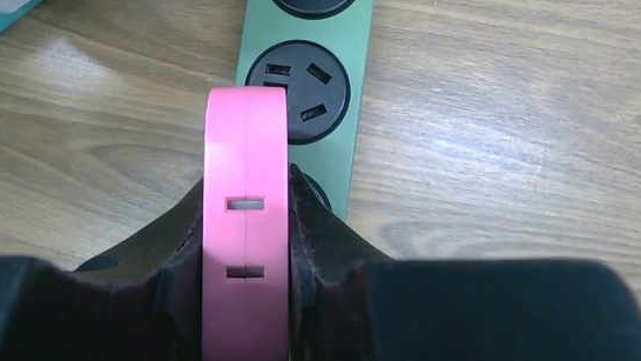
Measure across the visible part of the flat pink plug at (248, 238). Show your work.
Actual span ≈ 1.7 cm
Endpoints: (202, 239), (288, 238)
Apparent span = sqrt((288 - 202)^2 + (239 - 238)^2) = 86 px
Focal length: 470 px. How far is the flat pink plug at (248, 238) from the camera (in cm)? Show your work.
Depth = focal length * actual span / apparent span = 470 * 1.7 / 86 = 9.3 cm
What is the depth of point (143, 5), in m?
0.20
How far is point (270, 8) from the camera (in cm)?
16.7
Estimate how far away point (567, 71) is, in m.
0.18
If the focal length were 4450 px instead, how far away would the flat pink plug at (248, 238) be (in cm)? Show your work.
Depth = focal length * actual span / apparent span = 4450 * 1.7 / 86 = 88.0 cm
